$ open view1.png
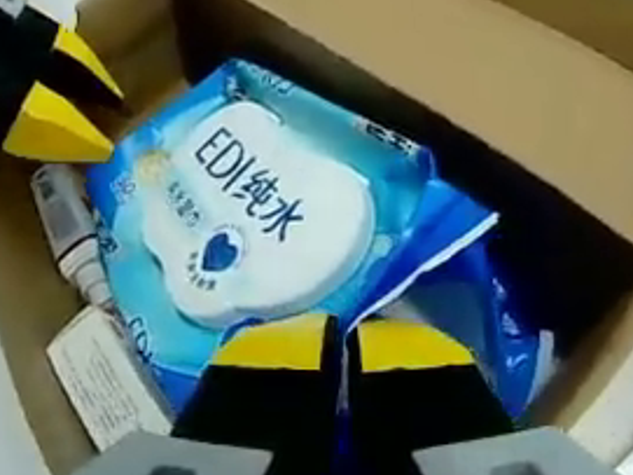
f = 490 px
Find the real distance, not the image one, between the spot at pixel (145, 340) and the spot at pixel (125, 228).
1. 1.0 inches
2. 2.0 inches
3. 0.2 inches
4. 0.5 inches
2

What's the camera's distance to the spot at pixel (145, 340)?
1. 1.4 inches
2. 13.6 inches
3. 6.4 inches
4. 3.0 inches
3

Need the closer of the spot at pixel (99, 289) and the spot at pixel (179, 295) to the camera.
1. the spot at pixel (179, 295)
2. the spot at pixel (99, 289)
1

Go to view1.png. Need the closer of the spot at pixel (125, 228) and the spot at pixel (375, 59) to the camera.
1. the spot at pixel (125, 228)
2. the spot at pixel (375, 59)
2

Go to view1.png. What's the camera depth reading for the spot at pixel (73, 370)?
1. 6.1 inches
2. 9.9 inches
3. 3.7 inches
1

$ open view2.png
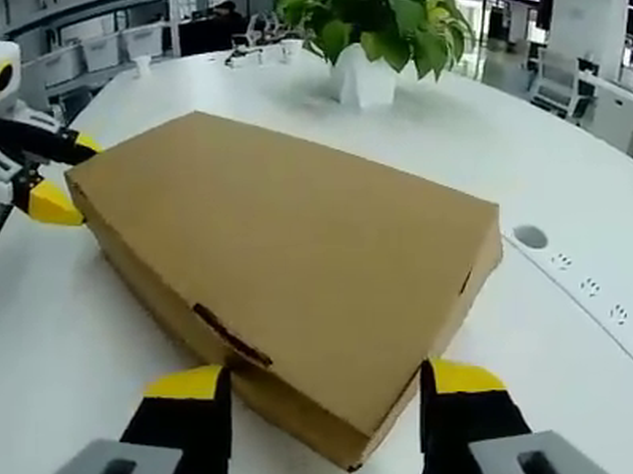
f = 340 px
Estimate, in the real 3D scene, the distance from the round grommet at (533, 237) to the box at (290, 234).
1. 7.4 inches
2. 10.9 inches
2

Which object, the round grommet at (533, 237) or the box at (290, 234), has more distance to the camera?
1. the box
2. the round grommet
2

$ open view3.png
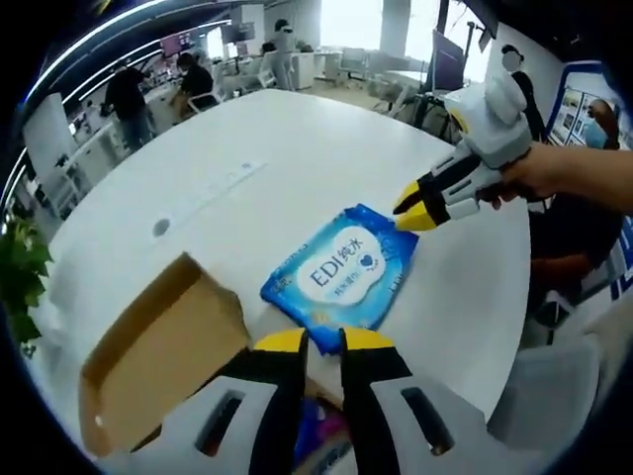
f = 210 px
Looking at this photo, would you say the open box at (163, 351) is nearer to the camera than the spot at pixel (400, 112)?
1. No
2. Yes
2

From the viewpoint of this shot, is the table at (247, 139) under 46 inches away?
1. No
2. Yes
2

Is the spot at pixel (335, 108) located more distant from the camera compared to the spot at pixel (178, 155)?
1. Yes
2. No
1

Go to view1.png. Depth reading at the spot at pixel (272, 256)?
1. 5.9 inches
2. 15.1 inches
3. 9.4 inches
1

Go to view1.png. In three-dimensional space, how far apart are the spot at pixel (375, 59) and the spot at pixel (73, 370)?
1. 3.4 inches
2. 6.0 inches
2

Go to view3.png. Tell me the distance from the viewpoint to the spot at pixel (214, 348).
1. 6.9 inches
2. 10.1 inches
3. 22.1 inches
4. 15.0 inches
1

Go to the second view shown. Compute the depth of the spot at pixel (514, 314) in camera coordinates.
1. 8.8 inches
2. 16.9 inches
1

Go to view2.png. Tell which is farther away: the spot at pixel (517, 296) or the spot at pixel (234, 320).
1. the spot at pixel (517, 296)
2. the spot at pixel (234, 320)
1

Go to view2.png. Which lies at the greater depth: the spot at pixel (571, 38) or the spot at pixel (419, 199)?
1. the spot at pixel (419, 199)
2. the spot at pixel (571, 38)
2

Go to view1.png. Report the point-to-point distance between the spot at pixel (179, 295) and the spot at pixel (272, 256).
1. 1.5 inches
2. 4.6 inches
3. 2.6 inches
1

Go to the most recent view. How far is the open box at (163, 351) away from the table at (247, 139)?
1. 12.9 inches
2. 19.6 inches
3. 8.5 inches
2

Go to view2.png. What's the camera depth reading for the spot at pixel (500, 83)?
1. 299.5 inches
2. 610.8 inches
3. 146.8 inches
3

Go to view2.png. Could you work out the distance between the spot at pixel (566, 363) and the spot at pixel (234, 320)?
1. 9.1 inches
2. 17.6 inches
1

